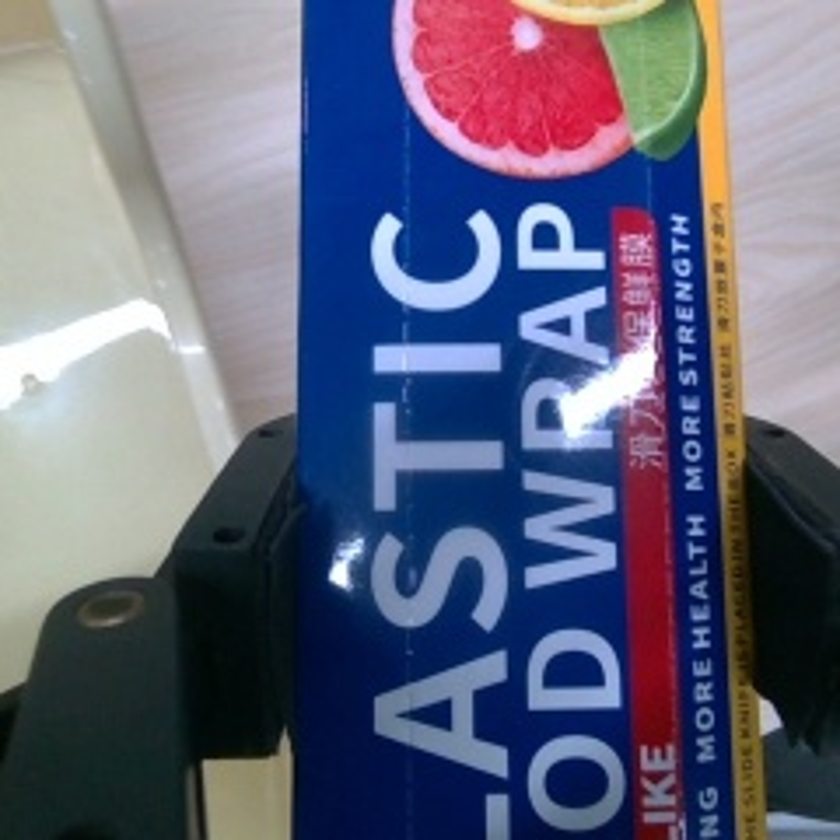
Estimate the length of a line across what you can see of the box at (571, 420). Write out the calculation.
Actual span ≈ 5.0 cm
Edge pixels: (302, 420), (740, 420)
Span in the image = 740 − 302 = 438 px
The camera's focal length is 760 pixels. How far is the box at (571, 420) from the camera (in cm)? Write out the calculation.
Distance from the camera = focal length × actual span / span in the image = 760 × 5.0 / 438 = 8.7 cm
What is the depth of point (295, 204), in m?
0.361
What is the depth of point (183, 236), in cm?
35.1
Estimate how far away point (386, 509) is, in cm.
8.4
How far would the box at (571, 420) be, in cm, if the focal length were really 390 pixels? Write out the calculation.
Distance from the camera = focal length × actual span / span in the image = 390 × 5.0 / 438 = 4.5 cm
